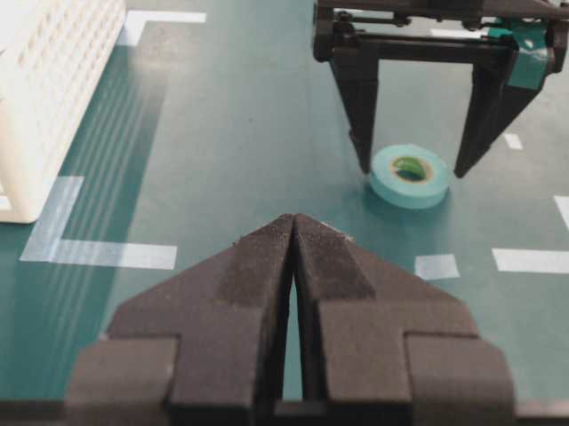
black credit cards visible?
No.
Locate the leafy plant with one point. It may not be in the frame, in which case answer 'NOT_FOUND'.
NOT_FOUND
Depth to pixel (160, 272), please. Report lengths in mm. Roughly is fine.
322 millimetres.
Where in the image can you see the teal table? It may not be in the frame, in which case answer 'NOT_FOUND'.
(232, 160)
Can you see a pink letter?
No.
